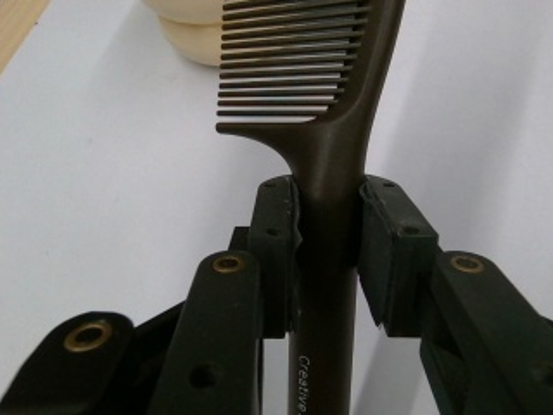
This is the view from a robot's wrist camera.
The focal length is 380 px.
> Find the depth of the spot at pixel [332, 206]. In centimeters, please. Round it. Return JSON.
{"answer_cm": 10}
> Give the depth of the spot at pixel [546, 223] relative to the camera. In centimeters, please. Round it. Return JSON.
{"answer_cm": 15}
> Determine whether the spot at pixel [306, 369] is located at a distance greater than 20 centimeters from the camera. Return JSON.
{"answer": false}
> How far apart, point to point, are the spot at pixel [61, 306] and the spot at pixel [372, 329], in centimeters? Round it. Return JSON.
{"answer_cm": 16}
